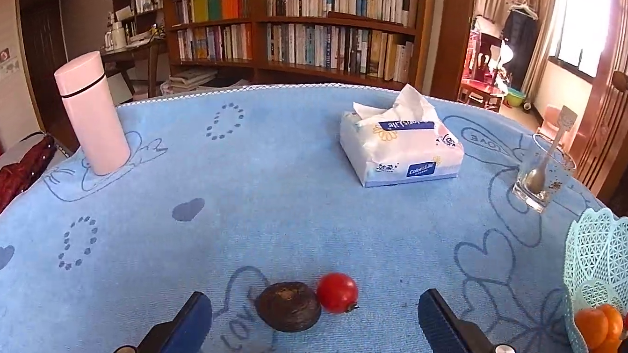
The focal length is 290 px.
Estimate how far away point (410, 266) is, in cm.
22.4
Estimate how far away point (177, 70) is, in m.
1.657
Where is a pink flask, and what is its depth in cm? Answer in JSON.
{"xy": [92, 116], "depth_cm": 25.4}
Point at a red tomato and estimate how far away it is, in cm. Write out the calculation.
Location: (337, 291)
Edge pixels: (316, 293), (358, 293)
Size in pixels = 358 − 316 = 42 px
True size ≈ 2.9 cm
Depth = focal length × true size ÷ size in pixels = 290 × 2.9 ÷ 42 = 20.0 cm
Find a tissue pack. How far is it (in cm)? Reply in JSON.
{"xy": [399, 151], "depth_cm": 27.4}
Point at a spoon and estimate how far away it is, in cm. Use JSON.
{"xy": [539, 177], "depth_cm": 26.4}
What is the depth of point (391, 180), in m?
0.289
